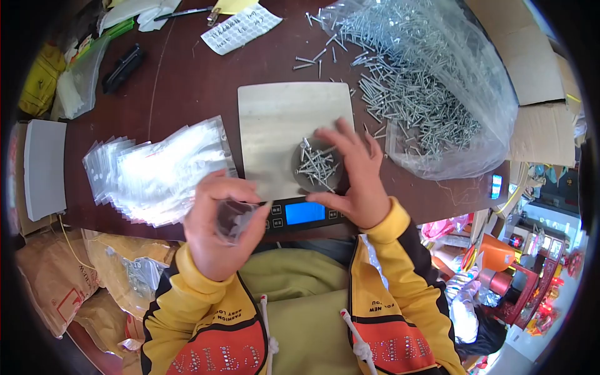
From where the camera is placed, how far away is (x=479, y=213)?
479 millimetres

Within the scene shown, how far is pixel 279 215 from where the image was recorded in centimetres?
28.0

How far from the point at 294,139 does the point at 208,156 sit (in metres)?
0.133

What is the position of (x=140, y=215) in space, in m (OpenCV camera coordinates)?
(-0.273, 0.050, 0.242)

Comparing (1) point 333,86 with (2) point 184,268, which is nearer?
(2) point 184,268

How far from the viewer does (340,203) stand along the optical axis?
0.235 m

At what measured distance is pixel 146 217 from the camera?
0.247 m

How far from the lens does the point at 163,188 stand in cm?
25.0

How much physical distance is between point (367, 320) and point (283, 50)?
1.375ft

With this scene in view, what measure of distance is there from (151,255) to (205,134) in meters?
0.233

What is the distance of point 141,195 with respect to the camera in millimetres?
240

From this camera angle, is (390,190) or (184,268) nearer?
(184,268)

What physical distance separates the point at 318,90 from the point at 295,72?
2.51 inches

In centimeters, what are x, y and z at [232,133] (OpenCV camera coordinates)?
(-10.1, -7.9, 26.8)

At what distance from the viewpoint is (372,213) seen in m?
0.225

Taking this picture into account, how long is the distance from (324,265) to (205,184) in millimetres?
234

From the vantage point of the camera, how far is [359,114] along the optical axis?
30.3 cm

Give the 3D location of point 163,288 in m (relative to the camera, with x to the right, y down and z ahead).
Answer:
(-0.183, 0.138, 0.181)

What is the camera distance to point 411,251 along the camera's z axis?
22.9 cm

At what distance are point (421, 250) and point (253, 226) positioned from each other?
0.253m

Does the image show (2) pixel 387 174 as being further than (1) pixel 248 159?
Yes

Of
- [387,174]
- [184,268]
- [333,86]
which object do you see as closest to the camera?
[184,268]

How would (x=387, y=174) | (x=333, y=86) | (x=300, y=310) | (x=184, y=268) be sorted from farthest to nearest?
(x=387, y=174) > (x=333, y=86) > (x=300, y=310) > (x=184, y=268)
